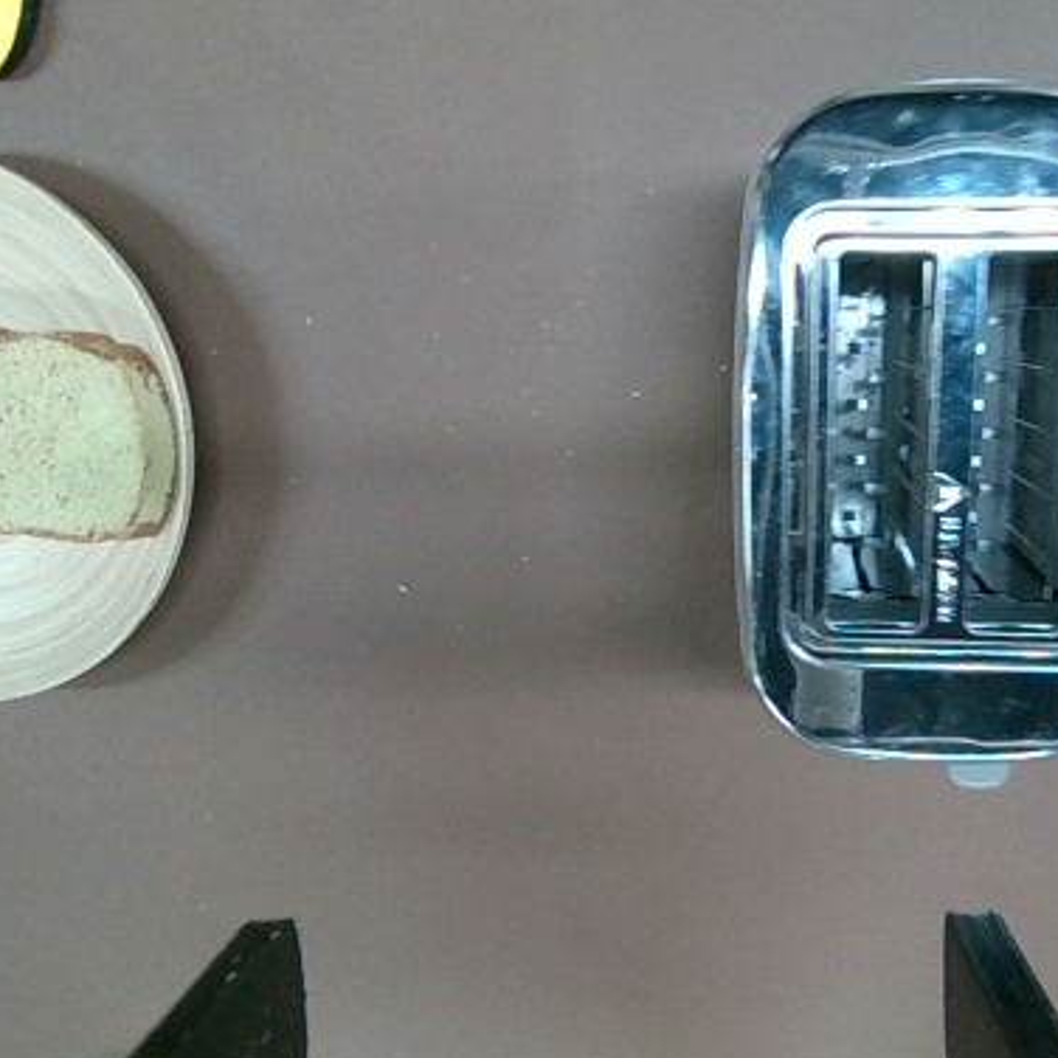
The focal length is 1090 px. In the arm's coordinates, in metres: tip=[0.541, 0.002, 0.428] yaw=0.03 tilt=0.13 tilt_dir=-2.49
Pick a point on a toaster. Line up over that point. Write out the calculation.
Toaster: at (960, 493)
Going straight down, the gripper lands at: (733, 567)
Offset right in the picture ~ 0.084 m
Offset up in the picture ~ 0.028 m
Picture right, in the arm's axes = (cos(yaw), sin(yaw)) = (cos(0.03), sin(0.03)) = (1.000, 0.030)
Picture up, in the arm's axes = (-sin(yaw), cos(yaw)) = (-0.030, 1.000)
Move = offset right * picture right + offset up * picture up = 0.084 * (1.000, 0.030) + 0.028 * (-0.030, 1.000) = (0.083, 0.031) m
Goal = tip + move = (0.541, 0.002) + (0.083, 0.031) = (0.624, 0.033) m
Length of the move = sqrt(0.083**2 + 0.031**2) = 0.089 m
Already lined up (within 0.02 m)? 0.089 >= 0.02, so no
